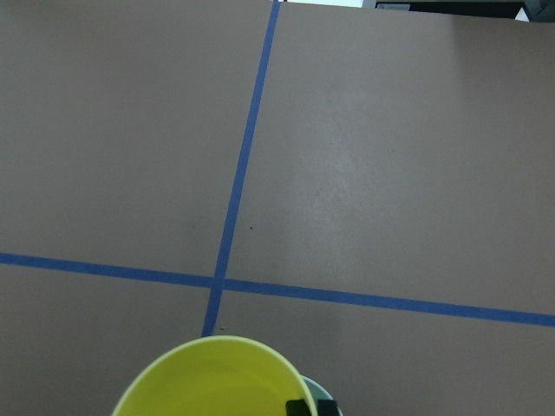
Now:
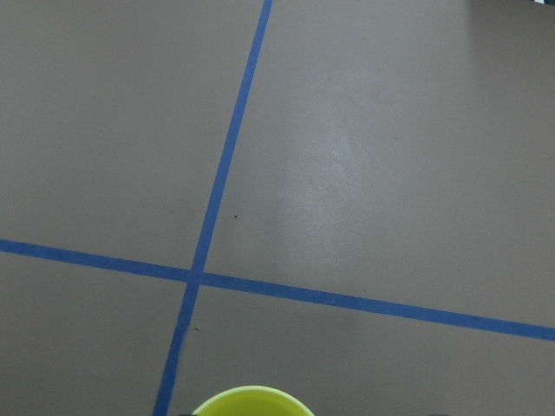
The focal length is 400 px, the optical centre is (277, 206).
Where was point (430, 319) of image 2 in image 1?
[431, 311]
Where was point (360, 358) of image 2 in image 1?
[369, 349]
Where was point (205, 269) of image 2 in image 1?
[226, 276]
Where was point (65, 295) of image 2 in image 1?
[104, 304]
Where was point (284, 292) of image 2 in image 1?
[298, 293]
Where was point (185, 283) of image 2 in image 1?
[209, 289]
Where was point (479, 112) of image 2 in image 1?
[468, 122]
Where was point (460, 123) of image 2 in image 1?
[450, 134]
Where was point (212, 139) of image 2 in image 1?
[227, 160]
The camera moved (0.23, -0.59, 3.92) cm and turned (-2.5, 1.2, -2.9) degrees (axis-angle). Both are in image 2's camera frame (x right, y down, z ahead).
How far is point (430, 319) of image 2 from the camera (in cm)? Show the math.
Match in image 1: (431, 311)
Lens distortion: small
Corrected for the turn = (431, 311) rotated by (2.5, -1.2, 2.9) degrees = (415, 299)
Shift in y = 299 − 319 = -20 px
Pixels from centre = 299 − 206 = 93 px
Depth = (focal length × move down − pixels from centre × move ahead) ÷ shift = (400 × (-0.59) − 93 × 3.92) ÷ (-20) = (-236 − 364.56) ÷ (-20) = -600.56 ÷ (-20) = 30.0 cm
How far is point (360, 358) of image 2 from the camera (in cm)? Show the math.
Match in image 1: (369, 349)
Lens distortion: small
Corrected for the turn = (369, 349) rotated by (2.5, -1.2, 2.9) degrees = (352, 333)
Shift in y = 333 − 358 = -25 px
Pixels from centre = 333 − 206 = 127 px
Depth = (focal length × move down − pixels from centre × move ahead) ÷ shift = (400 × (-0.59) − 127 × 3.92) ÷ (-25) = (-236 − 497.84) ÷ (-25) = -733.84 ÷ (-25) = 29.4 cm
